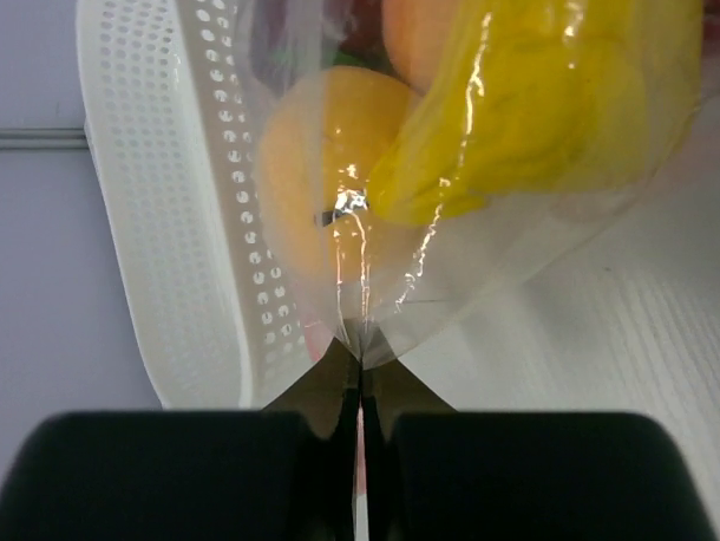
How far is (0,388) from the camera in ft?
2.221

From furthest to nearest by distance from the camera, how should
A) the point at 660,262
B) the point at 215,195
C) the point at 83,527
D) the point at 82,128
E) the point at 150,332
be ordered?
1. the point at 82,128
2. the point at 150,332
3. the point at 215,195
4. the point at 660,262
5. the point at 83,527

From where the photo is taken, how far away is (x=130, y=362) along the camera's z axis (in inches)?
30.92

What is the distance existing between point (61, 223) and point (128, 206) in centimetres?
46.9

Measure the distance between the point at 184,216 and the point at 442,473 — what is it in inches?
18.20

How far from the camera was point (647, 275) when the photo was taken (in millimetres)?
170

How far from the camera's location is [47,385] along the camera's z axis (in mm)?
709

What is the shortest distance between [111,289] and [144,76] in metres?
0.485

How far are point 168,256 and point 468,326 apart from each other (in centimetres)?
31.7

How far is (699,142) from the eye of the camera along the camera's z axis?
0.151 metres

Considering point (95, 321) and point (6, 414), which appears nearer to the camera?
point (6, 414)

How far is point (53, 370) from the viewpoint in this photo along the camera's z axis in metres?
0.720

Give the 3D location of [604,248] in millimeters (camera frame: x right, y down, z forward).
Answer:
(97, -9, 180)

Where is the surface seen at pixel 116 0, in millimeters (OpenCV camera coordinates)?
(-198, -219, 374)

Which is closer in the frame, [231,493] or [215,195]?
[231,493]

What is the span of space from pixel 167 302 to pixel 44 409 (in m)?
0.433

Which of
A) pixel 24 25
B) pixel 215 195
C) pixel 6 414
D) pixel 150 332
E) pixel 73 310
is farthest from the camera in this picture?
pixel 73 310

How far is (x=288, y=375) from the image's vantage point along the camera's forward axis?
28.3cm

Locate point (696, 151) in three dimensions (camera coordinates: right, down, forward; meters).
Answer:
(0.113, -0.040, 0.152)

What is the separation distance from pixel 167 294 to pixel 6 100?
53.3cm

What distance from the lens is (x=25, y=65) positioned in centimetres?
66.0

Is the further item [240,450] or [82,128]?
[82,128]

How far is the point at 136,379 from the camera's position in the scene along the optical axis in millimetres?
781
